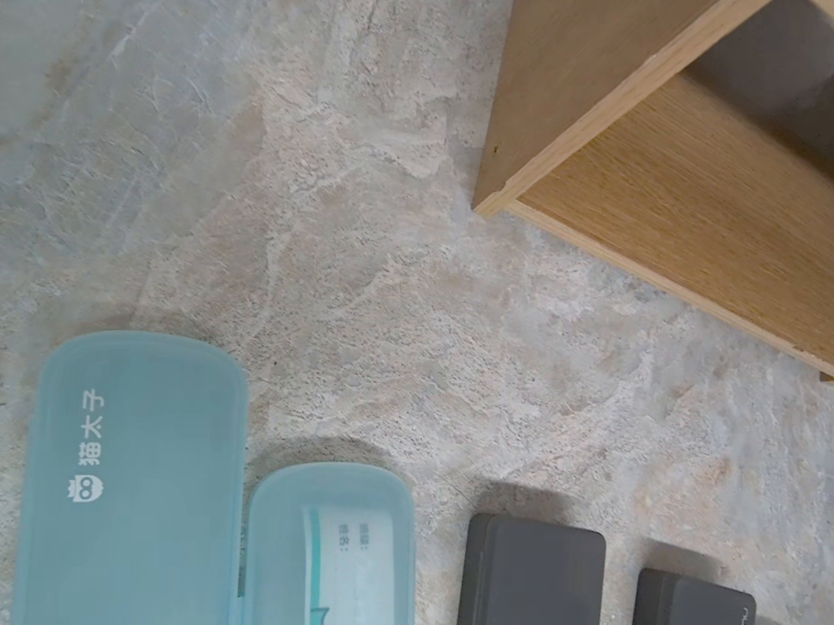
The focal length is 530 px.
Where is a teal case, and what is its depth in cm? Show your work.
Position in the image: (150, 573)
Opposite edges: (16, 577), (412, 591)
Size in pixels = sqrt((412 - 16)^2 + (591 - 577)^2) = 396 px
True size: about 14.7 cm
Distance from the camera = focal length * true size / size in pixels = 530 * 14.7 / 396 = 19.7 cm
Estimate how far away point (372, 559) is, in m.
0.229
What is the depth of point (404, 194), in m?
0.272
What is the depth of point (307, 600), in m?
0.217
